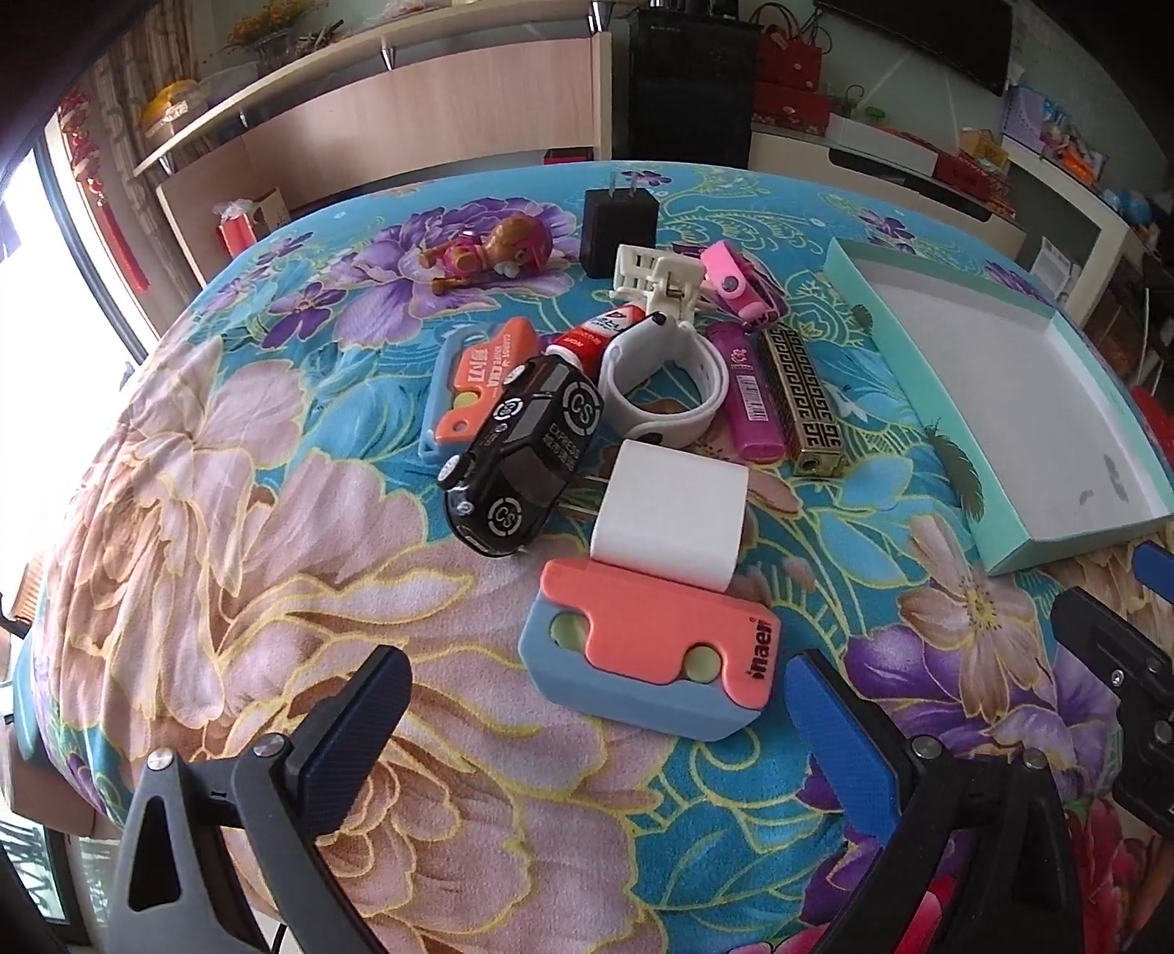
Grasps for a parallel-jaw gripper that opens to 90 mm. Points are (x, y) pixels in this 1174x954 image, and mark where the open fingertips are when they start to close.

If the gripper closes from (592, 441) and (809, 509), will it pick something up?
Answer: No

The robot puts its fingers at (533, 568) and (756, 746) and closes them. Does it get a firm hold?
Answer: Yes

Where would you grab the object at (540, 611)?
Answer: [[516, 592], [790, 641]]

